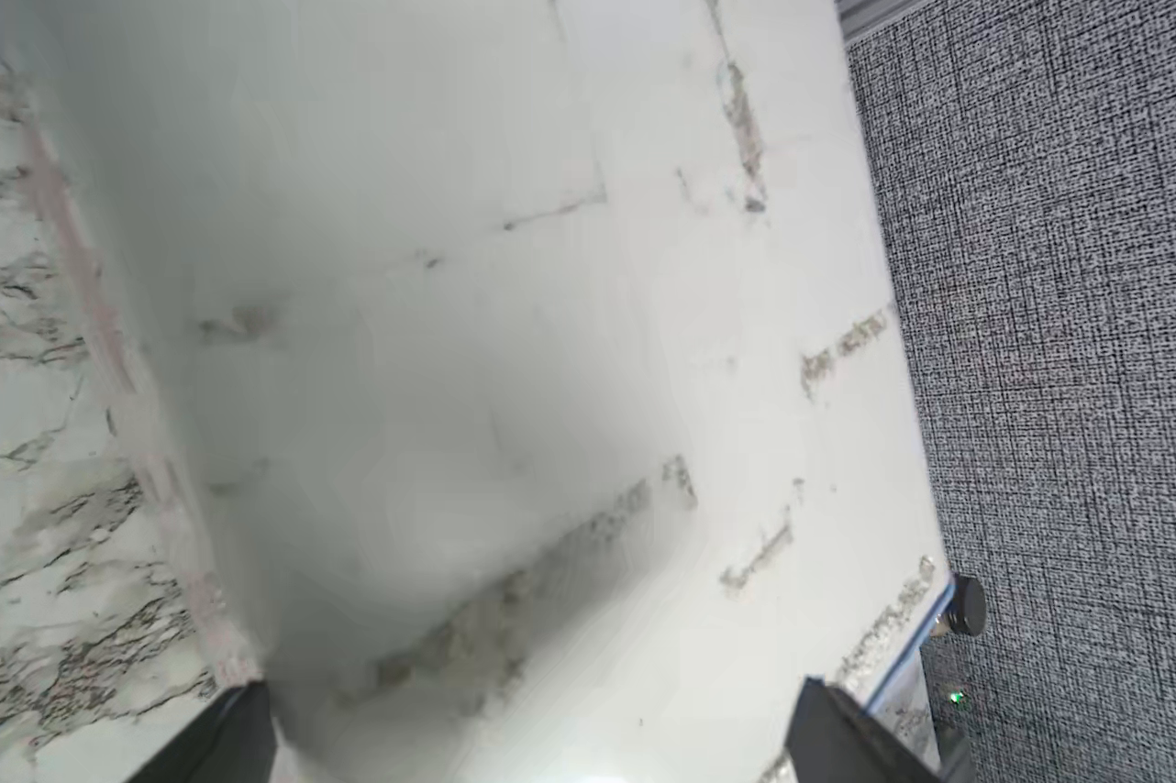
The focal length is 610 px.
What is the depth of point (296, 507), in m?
0.08
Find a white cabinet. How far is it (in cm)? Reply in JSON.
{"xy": [482, 190], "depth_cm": 9.6}
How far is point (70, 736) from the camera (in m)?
0.24
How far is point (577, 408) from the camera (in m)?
0.10
